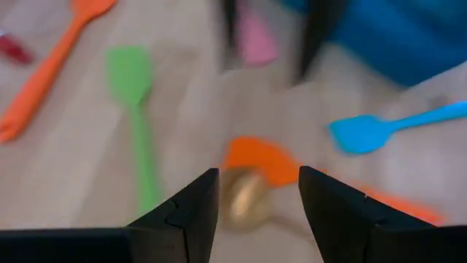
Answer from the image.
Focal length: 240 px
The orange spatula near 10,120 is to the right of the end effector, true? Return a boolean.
False

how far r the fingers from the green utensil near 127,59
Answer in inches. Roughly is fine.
8 in

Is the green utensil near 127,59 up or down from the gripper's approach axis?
Up

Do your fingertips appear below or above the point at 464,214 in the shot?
Above

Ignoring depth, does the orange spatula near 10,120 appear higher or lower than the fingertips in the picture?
Higher

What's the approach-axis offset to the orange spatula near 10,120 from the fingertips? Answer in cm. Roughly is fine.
8 cm

